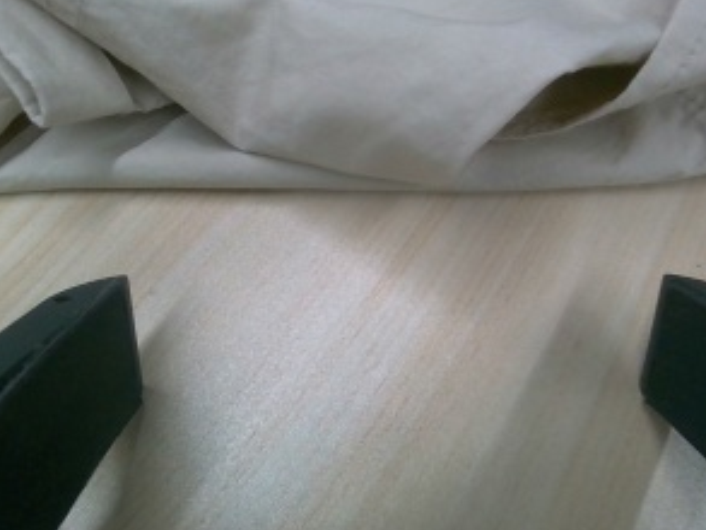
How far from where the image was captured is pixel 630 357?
0.323 feet

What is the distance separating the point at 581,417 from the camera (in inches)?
3.69

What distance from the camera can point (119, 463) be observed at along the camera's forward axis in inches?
3.39

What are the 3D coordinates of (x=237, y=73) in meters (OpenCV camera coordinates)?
(-0.023, -0.038, 0.103)

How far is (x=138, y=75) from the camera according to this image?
0.113 metres

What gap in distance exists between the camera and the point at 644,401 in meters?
0.095

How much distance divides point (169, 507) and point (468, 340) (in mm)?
59

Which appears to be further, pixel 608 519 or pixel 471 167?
pixel 471 167

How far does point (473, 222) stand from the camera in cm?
10.9

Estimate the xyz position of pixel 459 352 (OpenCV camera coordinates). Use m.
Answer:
(0.020, 0.016, 0.098)

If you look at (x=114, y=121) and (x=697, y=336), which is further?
(x=114, y=121)

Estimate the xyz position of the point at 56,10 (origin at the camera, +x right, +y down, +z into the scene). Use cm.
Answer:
(-5.6, -4.8, 9.5)

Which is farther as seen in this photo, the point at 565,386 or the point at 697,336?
the point at 565,386

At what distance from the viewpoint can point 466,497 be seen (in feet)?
0.287

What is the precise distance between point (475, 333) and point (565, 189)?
1.55 inches

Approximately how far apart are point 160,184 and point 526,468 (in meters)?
0.089

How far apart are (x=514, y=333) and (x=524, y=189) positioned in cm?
3.3

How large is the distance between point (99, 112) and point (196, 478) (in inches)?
2.95

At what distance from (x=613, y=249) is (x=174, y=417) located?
0.091m

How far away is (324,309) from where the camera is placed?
10.0 centimetres

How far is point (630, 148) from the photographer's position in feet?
0.380
